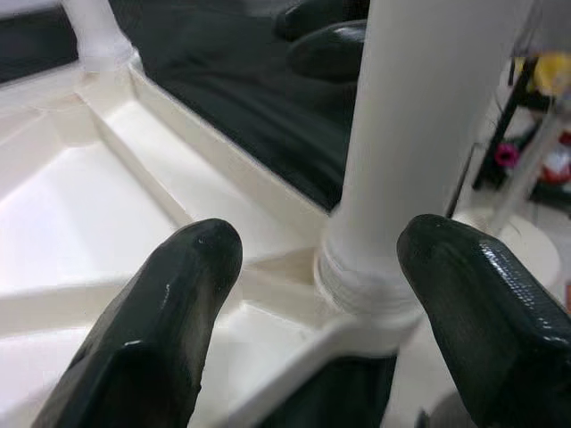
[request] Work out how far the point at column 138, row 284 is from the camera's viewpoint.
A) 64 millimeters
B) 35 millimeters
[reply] A) 64 millimeters
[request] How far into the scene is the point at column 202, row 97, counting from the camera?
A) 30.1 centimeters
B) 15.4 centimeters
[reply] A) 30.1 centimeters
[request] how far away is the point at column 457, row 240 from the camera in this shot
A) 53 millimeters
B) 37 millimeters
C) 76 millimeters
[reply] C) 76 millimeters
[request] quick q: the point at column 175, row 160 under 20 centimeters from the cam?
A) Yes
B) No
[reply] B) No
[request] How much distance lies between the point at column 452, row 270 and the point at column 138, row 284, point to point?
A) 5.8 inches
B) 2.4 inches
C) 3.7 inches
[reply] B) 2.4 inches
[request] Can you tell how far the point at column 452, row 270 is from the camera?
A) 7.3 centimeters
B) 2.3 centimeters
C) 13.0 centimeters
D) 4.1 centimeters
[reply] A) 7.3 centimeters
